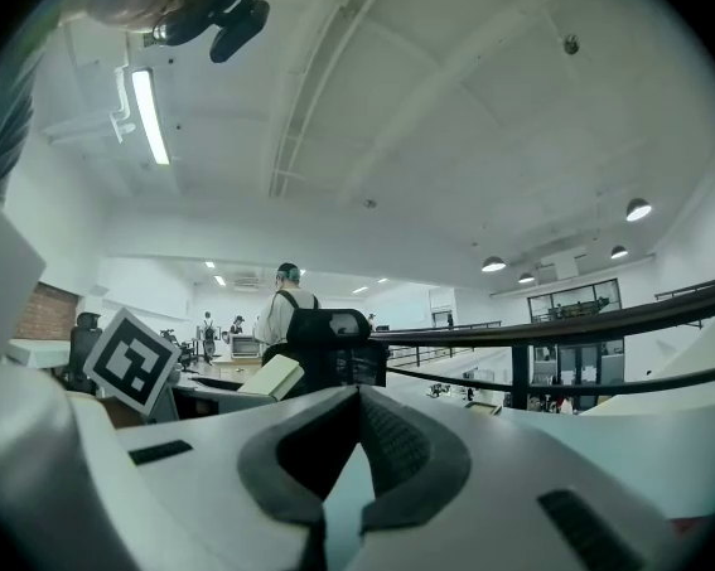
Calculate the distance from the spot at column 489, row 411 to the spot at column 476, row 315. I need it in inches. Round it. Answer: Estimated: 216 in.
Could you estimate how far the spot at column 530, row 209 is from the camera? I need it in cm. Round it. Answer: The camera is 309 cm from the spot at column 530, row 209.
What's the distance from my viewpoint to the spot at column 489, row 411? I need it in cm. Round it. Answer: The spot at column 489, row 411 sits about 43 cm away.
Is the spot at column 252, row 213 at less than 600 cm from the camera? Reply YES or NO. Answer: YES
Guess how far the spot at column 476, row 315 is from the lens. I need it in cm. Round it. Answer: It's roughly 495 cm from the lens.
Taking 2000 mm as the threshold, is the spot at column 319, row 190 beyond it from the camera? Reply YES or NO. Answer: YES
